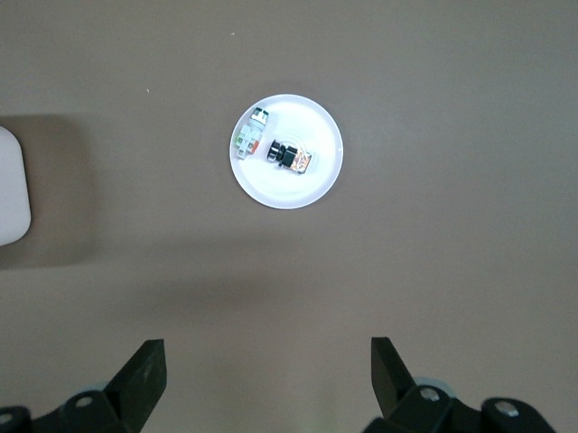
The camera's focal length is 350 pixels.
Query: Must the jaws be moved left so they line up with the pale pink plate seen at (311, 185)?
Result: No.
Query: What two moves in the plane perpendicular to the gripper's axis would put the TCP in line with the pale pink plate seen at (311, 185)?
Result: It's 4.9 centimeters right and 6.5 centimeters up.
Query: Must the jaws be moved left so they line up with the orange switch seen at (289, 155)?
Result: No.
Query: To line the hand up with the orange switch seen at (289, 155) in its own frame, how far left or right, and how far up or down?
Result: Go 1.2 centimeters right and 11.3 centimeters up.
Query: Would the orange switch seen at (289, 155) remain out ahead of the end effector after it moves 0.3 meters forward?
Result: Yes.
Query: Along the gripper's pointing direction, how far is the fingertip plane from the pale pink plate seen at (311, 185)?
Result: Estimated 43.5 centimeters.
